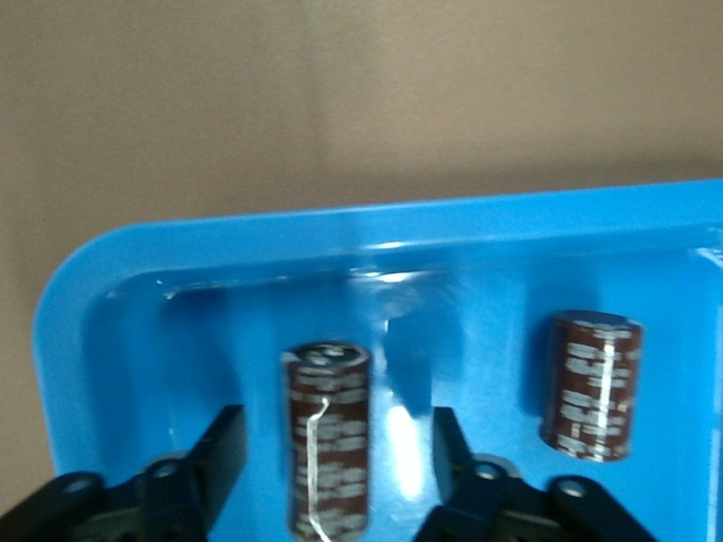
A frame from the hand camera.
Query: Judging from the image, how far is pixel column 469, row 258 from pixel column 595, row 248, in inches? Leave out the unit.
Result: 1.9
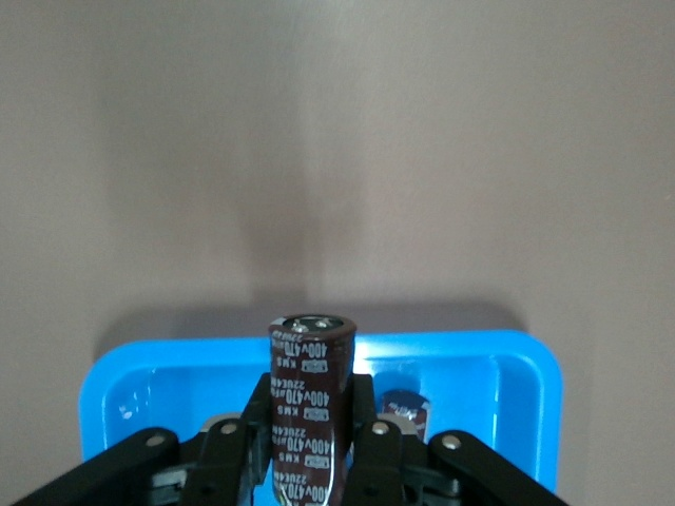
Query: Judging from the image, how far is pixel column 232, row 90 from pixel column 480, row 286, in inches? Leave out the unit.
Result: 7.2
